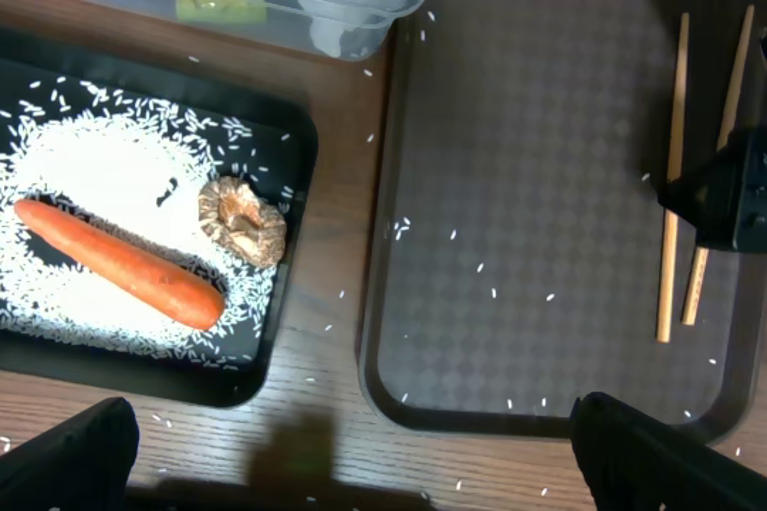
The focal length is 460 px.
1. Suppose a robot must pull the orange carrot, not push it, so it lines up with the image centre. Which side of the orange carrot should the gripper hold, left or right?
right
2. To drag the orange carrot away from the centre of the photo, which way should it be pulled, left or right?
left
